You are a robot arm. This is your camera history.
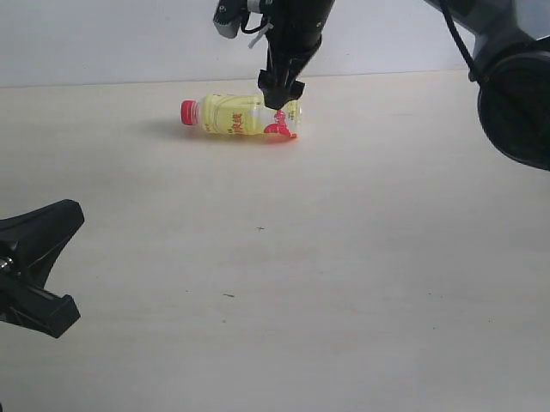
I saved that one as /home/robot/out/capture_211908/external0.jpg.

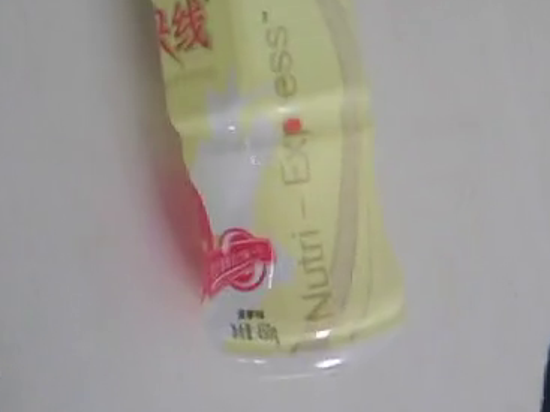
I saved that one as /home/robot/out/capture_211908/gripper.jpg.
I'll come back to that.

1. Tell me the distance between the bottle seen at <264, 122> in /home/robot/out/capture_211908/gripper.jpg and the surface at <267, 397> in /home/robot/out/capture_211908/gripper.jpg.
0.118 m.
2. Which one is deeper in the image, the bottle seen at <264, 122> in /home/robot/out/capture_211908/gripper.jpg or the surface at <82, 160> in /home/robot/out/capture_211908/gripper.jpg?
The surface at <82, 160> in /home/robot/out/capture_211908/gripper.jpg.
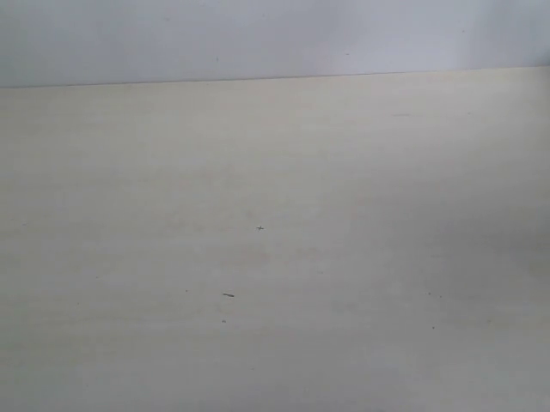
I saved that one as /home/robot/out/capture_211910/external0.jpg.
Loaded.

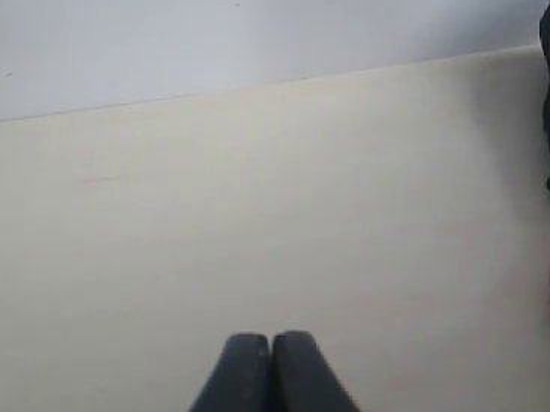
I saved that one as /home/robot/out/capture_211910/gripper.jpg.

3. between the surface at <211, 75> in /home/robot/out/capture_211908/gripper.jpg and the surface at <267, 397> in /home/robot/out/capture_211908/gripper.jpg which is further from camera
The surface at <267, 397> in /home/robot/out/capture_211908/gripper.jpg.
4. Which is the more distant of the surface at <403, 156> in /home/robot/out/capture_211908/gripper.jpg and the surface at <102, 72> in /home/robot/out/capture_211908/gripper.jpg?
The surface at <403, 156> in /home/robot/out/capture_211908/gripper.jpg.
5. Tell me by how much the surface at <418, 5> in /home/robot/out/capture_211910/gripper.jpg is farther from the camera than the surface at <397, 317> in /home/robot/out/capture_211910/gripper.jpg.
0.266 m.
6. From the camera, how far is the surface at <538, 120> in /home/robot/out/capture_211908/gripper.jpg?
0.316 m.
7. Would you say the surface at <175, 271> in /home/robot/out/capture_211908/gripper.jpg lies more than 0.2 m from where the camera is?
Yes.
